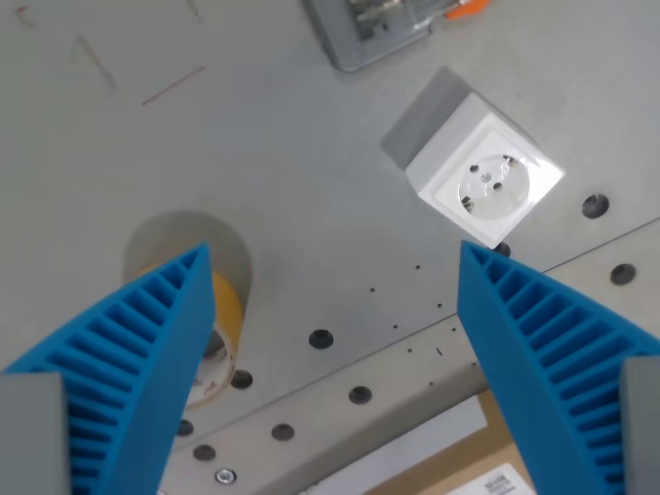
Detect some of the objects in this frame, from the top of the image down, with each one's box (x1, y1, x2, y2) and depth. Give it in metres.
- clear plastic case: [305, 0, 460, 72], 0.351 m
- white power socket: [405, 93, 564, 248], 0.372 m
- yellow tape roll: [187, 272, 243, 407], 0.429 m
- cardboard box: [368, 391, 533, 495], 0.439 m

